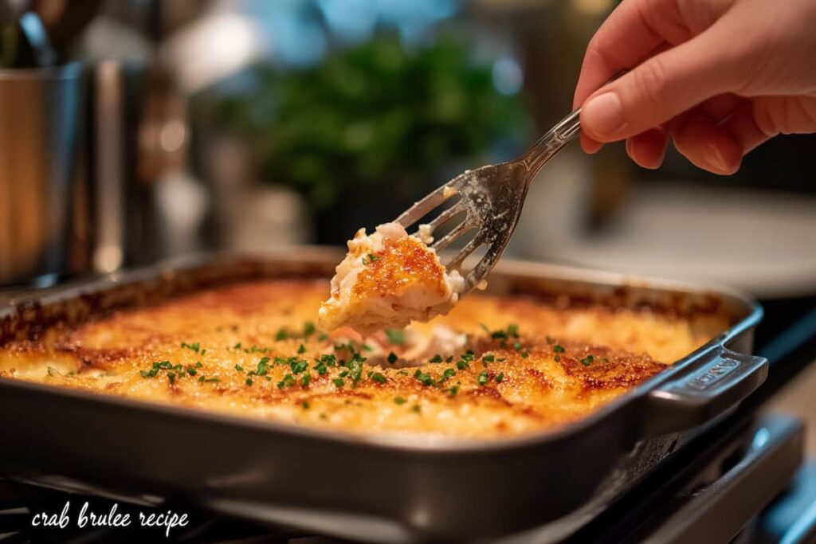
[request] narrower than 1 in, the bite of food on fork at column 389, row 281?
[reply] Nope
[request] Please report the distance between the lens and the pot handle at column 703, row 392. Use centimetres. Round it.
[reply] 50 cm
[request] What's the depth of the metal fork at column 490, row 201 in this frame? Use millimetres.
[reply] 593 mm
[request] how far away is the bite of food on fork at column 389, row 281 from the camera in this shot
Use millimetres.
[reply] 563 mm
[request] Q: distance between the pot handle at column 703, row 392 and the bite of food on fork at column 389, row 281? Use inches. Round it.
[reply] 5 in
